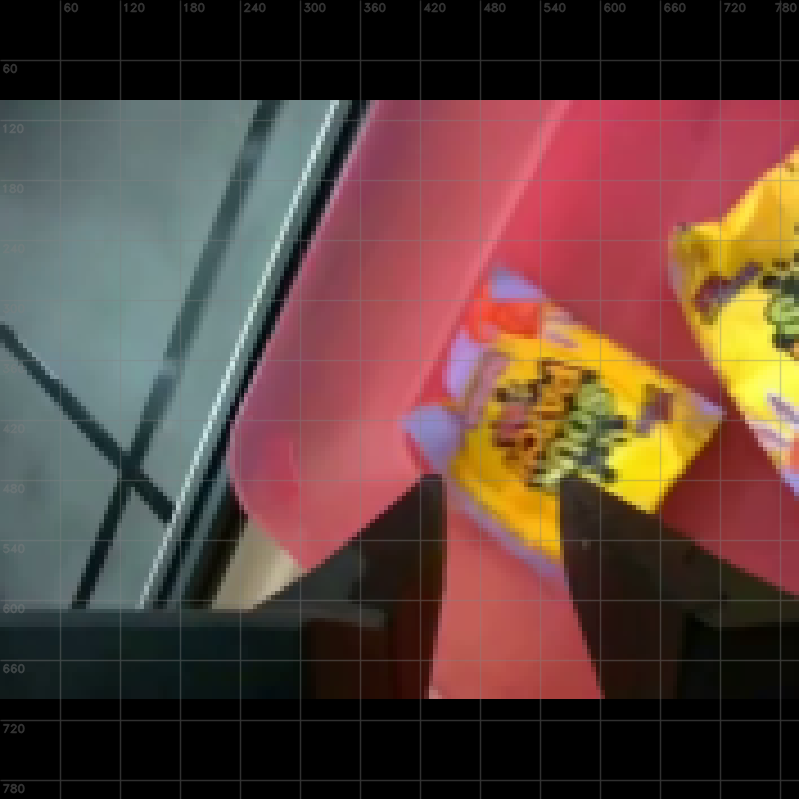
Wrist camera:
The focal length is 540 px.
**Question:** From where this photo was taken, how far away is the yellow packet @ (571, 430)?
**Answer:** 0.155m

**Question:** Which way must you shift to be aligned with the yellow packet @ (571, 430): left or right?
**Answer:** right

